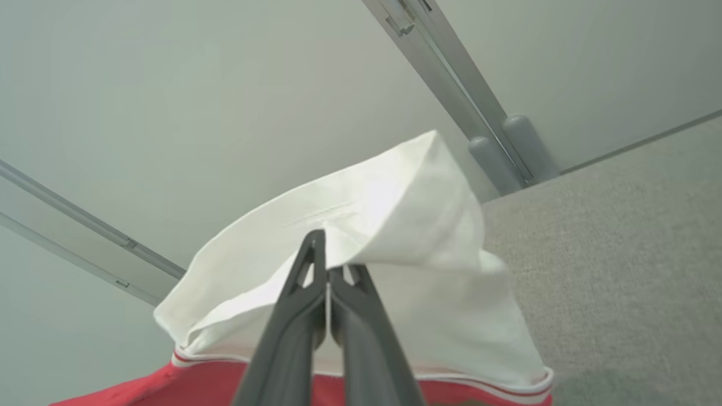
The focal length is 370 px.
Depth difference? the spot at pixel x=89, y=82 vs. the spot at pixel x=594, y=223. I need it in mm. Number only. 293
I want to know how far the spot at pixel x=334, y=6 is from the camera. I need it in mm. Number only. 483
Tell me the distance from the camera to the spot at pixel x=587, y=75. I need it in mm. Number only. 523
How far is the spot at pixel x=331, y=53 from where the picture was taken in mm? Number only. 529
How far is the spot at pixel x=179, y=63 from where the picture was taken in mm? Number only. 552
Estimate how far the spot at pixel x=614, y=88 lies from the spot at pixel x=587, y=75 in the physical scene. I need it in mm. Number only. 45
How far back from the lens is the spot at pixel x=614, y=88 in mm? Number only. 534
